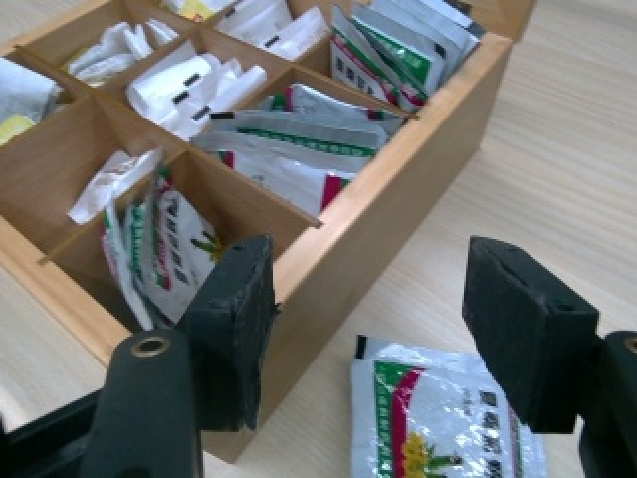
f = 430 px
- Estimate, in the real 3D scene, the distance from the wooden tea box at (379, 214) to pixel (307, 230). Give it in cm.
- 3.6 cm
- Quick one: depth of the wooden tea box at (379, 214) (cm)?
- 17.6 cm
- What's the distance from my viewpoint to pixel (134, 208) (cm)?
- 16.6 cm
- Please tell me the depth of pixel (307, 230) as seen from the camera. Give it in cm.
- 15.5 cm
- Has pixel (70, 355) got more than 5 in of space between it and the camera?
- yes
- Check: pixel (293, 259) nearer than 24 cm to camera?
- yes
